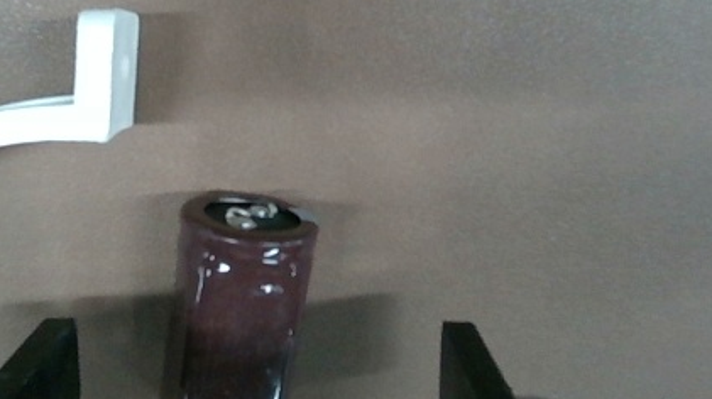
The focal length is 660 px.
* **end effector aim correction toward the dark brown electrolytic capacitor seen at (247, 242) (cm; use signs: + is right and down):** (0.0, -3.9)
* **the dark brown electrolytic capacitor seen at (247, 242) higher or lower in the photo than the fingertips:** higher
